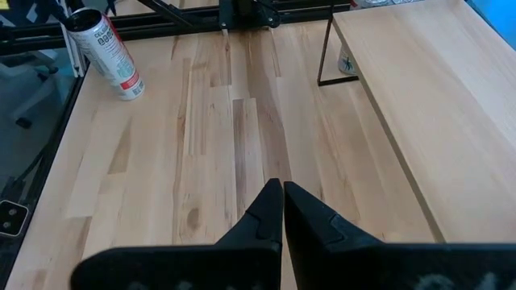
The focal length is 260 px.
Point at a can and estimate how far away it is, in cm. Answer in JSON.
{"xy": [89, 24], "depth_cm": 39.5}
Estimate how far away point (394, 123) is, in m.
0.279
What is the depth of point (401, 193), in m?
0.390
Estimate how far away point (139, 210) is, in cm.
39.7
